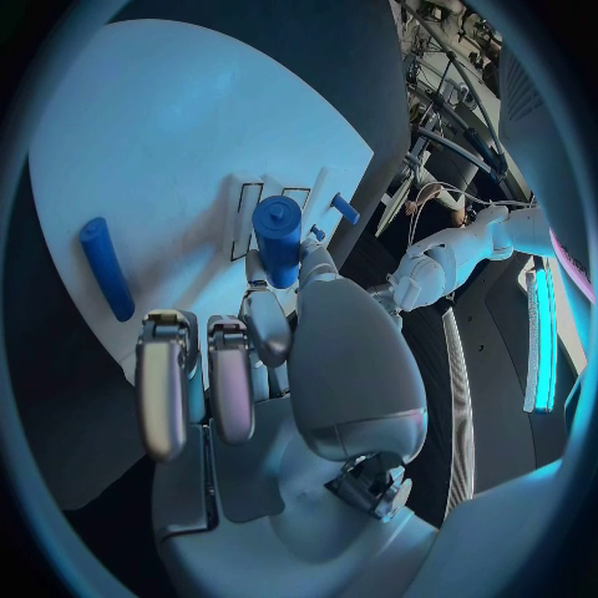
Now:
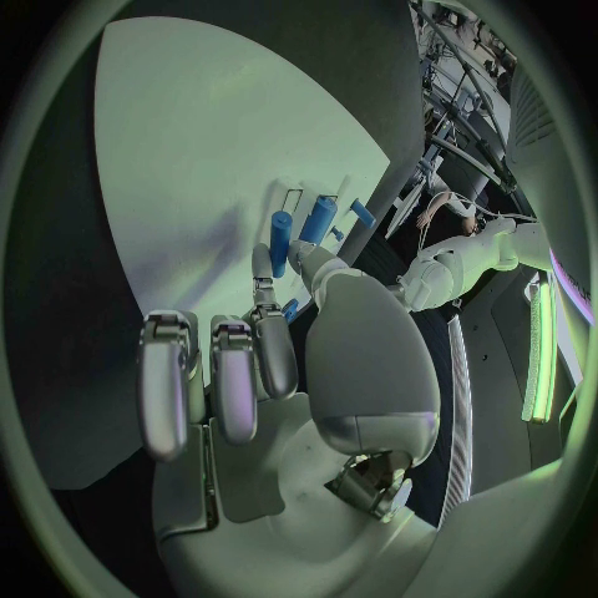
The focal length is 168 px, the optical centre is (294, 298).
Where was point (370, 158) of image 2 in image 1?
[352, 149]
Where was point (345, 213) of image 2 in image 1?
[326, 210]
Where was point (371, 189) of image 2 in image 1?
[355, 184]
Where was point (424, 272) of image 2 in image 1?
[414, 268]
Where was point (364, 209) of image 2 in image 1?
[347, 206]
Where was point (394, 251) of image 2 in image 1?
[385, 249]
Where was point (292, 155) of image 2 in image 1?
[248, 144]
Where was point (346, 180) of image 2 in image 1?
[323, 172]
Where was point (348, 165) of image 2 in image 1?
[323, 154]
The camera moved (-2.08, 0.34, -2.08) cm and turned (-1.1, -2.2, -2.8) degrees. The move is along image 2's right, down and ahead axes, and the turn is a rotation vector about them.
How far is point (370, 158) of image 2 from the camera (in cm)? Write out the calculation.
Same point in image 1: (352, 149)
Lens distortion: too large to triangulate
Depth by eye ~ 19.5 cm
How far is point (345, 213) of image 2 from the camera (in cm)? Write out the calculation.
Same point in image 1: (326, 210)
Lens distortion: too large to triangulate
Depth by eye ~ 24.4 cm
